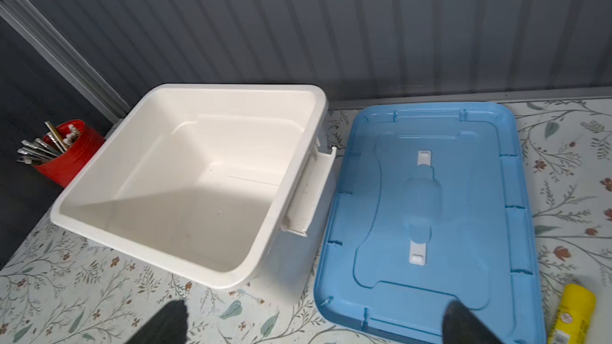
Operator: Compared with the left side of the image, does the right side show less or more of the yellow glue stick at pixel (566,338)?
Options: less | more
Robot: more
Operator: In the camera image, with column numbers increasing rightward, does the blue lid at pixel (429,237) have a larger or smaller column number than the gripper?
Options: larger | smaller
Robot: larger
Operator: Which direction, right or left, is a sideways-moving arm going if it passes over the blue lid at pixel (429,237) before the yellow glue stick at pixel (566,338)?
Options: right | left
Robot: right
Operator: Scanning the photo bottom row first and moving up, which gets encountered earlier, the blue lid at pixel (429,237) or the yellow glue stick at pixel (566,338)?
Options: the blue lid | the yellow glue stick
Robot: the yellow glue stick
